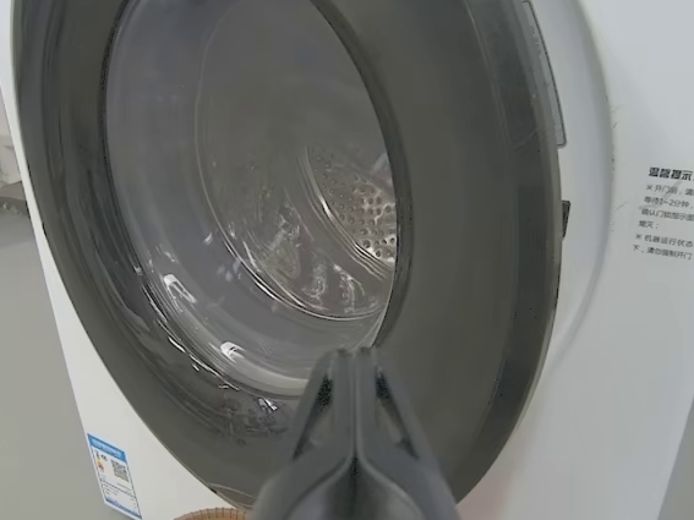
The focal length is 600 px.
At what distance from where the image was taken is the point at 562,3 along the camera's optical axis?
0.32m

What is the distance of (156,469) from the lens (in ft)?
2.15

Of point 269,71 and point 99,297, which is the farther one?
point 99,297

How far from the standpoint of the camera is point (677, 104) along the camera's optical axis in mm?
307

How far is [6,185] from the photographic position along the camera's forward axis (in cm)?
205.4

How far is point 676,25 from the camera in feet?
0.98

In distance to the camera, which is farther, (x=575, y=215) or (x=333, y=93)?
(x=333, y=93)

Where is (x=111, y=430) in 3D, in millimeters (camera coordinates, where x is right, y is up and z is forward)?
(-273, -197, 676)

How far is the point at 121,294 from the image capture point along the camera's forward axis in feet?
1.76

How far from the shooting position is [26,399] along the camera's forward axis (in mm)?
1037

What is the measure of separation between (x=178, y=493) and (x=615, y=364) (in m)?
0.50

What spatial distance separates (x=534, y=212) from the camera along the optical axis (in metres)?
0.27

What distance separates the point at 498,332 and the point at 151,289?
1.151 feet

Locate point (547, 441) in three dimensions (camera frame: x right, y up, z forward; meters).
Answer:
(0.134, -0.122, 0.397)

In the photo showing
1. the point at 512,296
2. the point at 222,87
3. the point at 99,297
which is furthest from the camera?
the point at 99,297

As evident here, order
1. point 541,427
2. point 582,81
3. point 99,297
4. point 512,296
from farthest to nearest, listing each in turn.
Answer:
point 99,297, point 541,427, point 582,81, point 512,296

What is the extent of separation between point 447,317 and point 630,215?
0.12 metres

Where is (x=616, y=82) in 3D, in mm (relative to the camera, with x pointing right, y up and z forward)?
(136, 89, 317)

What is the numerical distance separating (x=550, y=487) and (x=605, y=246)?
0.579 ft

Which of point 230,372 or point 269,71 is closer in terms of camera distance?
point 269,71

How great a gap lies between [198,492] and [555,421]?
408 millimetres

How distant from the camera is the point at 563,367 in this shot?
375mm

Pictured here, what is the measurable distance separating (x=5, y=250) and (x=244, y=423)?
1609 millimetres
